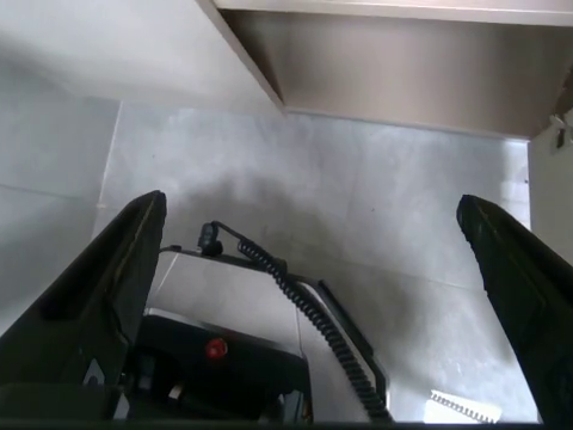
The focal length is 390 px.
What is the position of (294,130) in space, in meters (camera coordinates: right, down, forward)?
(0.016, -0.170, 0.792)

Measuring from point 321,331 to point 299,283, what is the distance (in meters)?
0.067

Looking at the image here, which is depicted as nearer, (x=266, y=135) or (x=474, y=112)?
(x=474, y=112)

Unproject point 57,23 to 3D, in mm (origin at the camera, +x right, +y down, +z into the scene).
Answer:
(-272, -228, 462)

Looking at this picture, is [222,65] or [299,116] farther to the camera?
[299,116]

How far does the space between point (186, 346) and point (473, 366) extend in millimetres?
491

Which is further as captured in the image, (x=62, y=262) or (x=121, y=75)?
(x=62, y=262)

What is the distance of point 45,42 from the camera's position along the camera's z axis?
53.5 cm

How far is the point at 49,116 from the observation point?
2.395 feet

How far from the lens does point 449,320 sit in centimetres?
69.7

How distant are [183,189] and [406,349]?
21.67 inches

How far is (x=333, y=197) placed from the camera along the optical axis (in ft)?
2.506

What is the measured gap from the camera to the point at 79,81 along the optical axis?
0.692m

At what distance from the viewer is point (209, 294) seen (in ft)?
1.807

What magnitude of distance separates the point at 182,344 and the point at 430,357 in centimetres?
43.7

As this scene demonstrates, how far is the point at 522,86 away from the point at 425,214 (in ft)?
0.843

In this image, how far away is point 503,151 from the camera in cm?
69.2

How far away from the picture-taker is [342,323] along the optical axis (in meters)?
0.509

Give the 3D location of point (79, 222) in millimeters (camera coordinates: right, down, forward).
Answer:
(-456, 17, 858)

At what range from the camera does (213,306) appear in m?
0.548

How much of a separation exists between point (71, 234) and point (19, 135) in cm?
24.1
